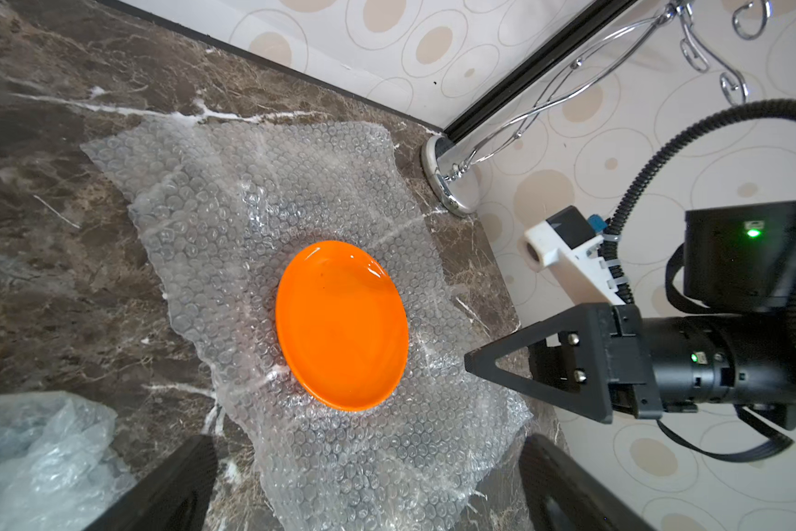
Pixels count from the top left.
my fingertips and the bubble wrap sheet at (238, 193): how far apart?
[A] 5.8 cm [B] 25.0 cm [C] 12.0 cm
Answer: [B] 25.0 cm
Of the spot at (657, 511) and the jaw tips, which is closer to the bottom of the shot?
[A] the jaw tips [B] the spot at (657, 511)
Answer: [B] the spot at (657, 511)
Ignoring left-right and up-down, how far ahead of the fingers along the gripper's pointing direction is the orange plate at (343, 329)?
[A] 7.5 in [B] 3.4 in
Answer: [A] 7.5 in
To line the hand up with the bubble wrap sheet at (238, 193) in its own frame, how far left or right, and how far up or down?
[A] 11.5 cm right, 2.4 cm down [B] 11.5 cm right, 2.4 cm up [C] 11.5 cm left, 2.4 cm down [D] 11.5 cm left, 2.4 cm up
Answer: [D] 11.5 cm left, 2.4 cm up
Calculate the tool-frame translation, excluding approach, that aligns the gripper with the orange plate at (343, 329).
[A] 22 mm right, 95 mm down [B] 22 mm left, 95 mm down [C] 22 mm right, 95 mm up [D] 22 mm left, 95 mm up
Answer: [B] 22 mm left, 95 mm down
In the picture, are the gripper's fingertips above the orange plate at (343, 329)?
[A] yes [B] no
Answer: [B] no
